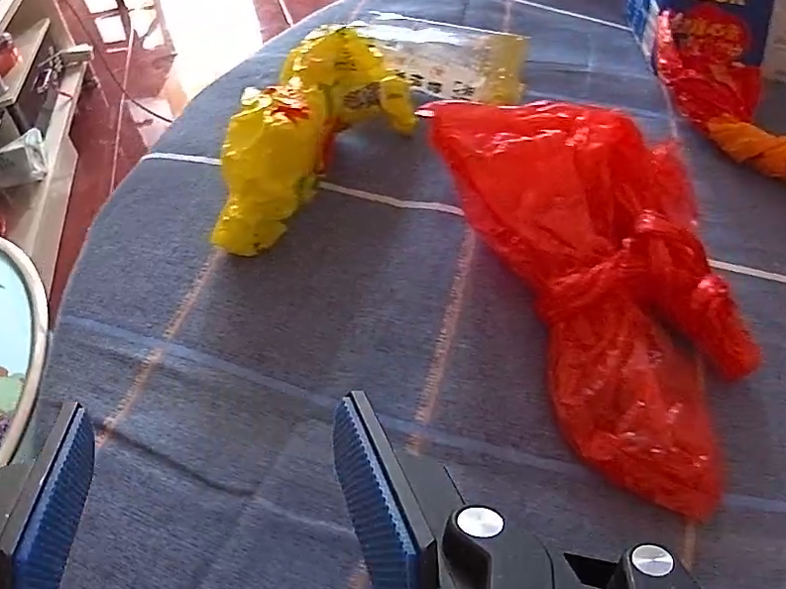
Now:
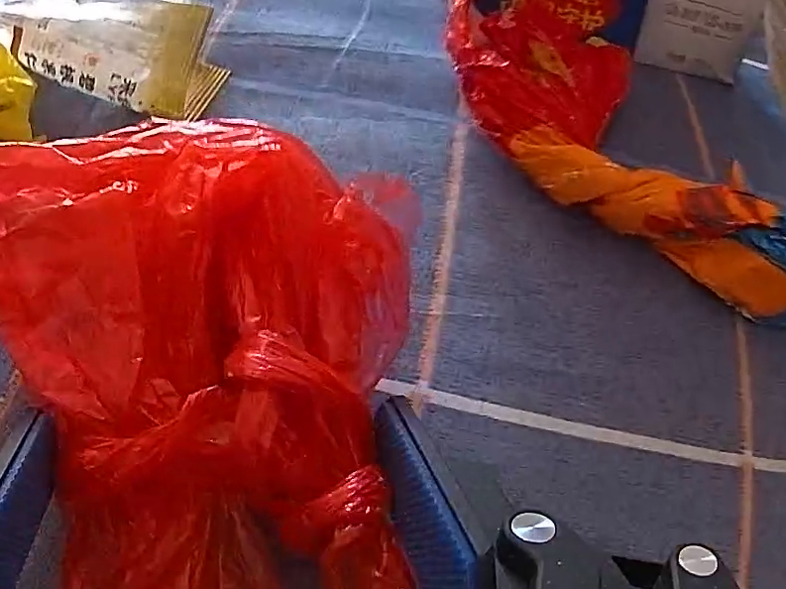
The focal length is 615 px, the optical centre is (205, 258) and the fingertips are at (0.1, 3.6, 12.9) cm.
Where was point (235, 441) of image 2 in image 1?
[649, 264]
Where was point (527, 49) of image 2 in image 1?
[708, 68]
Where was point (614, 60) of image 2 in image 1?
[751, 75]
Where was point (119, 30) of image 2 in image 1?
[455, 51]
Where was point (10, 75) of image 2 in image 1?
[390, 76]
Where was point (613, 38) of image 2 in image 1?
[747, 61]
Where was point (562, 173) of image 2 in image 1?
[739, 139]
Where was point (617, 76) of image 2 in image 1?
[755, 86]
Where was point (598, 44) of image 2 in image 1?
[739, 66]
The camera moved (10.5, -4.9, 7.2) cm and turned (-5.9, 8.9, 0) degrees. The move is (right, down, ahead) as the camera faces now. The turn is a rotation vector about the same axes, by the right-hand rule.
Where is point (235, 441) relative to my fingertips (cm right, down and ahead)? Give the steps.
Match in image 1: (649, 264)
Lens distortion: too large to triangulate
Depth ≈ 10.3 cm
Right of the camera = (x − centre x) × depth ÷ focal length = (235 − 205) × 10.3 ÷ 615 = 0.5 cm
Down from the camera = (y − centre y) × depth ÷ focal length = (441 − 258) × 10.3 ÷ 615 = 3.1 cm
From the fingertips = (right, down, depth) − fingertips = (0.5, 3.1, 10.3) − (0.1, 3.6, 12.9) = (0.4, -0.5, -2.6) cm
Between the fingers? maybe
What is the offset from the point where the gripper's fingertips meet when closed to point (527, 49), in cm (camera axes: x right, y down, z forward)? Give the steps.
Match in image 1: (708, 68)
Lens distortion: too large to triangulate
Depth ≈ 15.7 cm
Right of the camera ≈ 9.6 cm
Down from the camera ≈ -6.2 cm
From the fingertips = (right, down, depth) − fingertips = (9.6, -6.2, 15.7) − (0.1, 3.6, 12.9) = (9.5, -9.8, 2.8) cm
Between the fingers? no
